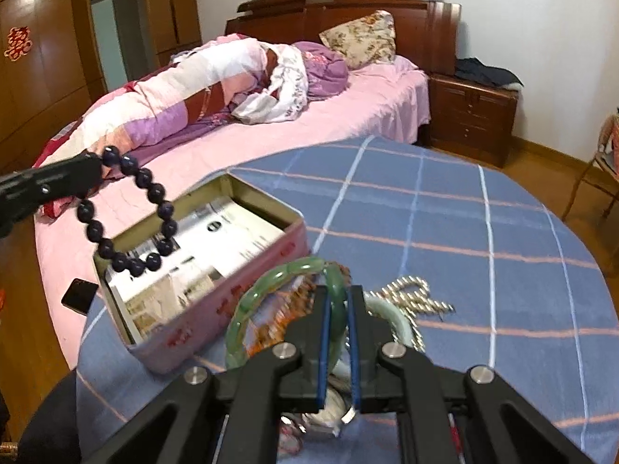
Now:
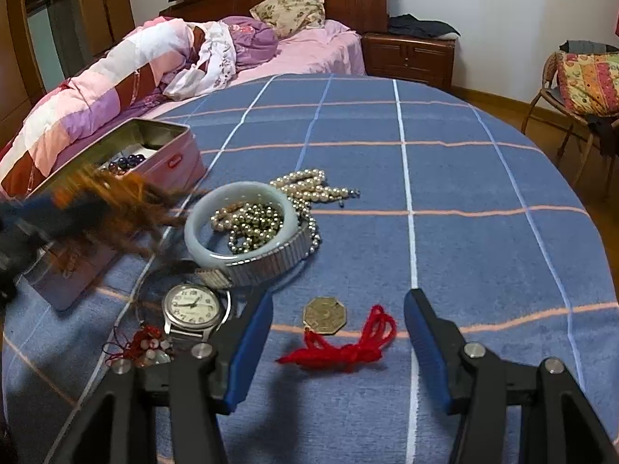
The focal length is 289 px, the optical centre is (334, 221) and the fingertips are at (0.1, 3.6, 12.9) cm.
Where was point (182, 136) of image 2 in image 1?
[296, 227]
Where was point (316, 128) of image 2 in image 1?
[415, 225]
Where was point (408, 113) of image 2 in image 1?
[495, 215]
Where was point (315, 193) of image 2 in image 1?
[419, 304]
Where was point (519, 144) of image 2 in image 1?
[581, 260]
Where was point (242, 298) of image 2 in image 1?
[361, 398]
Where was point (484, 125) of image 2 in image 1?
[555, 236]
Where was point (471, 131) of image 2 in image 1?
[545, 243]
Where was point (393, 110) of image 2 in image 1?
[482, 210]
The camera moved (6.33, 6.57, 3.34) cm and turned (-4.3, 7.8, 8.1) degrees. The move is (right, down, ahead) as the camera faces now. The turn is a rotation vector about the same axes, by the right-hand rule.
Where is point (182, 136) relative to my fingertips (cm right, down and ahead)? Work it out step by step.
Same point in image 1: (296, 227)
Lens distortion: too large to triangulate
Depth: about 21.9 cm
Right of the camera: about -13.2 cm
Down from the camera: about -7.4 cm
Offset = (right, down, depth) - fingertips = (-13.2, -7.4, 21.9) - (0.1, 3.6, 12.9) = (-13.3, -11.0, 9.0) cm
Between the fingers? no
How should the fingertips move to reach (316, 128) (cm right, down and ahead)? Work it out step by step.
Same point in image 1: (415, 225)
Lens distortion: small
With the camera's turn undone = (415, 225) rotated by (4.3, -7.8, -8.1) degrees = (372, 195)
Parallax in y = 195 - 128 = 67 px
Pixels from centre = 195 - 221 = -26 px
Depth = (focal length * move down - pixels from centre * move ahead) / parallax = (289 * 6.57 - (-26) * 3.34) / 67 = (1898.73 - (-86.84)) / 67 = 1985.57 / 67 = 29.6 cm
Right of the camera: about -1.9 cm
Down from the camera: about -9.9 cm
Offset = (right, down, depth) - fingertips = (-1.9, -9.9, 29.6) - (0.1, 3.6, 12.9) = (-2.0, -13.5, 16.7) cm
Between the fingers? no
